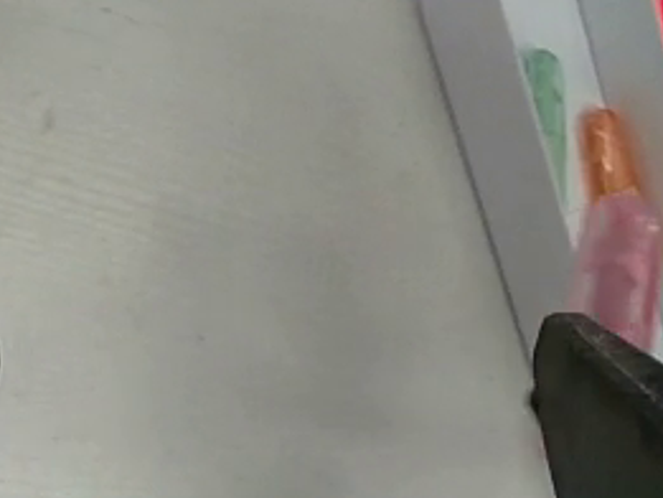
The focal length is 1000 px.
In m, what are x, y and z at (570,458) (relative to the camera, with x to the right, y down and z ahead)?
(0.031, 0.028, 0.134)

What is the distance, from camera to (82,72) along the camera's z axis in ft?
1.019

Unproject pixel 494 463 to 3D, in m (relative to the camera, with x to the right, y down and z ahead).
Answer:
(0.069, 0.091, 0.428)

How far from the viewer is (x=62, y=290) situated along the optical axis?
30.9 cm

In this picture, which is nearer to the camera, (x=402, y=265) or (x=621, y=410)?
(x=621, y=410)

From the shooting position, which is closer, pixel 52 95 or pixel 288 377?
pixel 52 95

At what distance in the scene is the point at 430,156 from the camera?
1.318ft

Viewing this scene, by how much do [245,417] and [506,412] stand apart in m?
0.133

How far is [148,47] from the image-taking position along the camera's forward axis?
324mm

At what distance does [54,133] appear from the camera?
1.003 feet

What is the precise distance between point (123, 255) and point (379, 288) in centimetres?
10.9

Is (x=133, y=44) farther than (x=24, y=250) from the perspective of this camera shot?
Yes

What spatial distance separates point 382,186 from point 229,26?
0.088 meters

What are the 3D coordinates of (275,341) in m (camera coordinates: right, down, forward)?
(-0.020, 0.033, 0.358)

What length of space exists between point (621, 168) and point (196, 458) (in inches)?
9.32

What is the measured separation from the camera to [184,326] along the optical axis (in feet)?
1.100

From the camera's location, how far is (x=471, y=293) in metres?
0.418

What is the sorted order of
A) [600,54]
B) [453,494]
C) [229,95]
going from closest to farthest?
[229,95], [453,494], [600,54]

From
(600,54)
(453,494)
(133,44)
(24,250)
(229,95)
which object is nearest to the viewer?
(24,250)

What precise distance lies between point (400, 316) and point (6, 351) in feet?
0.516

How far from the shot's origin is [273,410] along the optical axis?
35.8 centimetres

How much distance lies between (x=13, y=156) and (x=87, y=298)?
0.165 ft

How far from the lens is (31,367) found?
30.3 centimetres
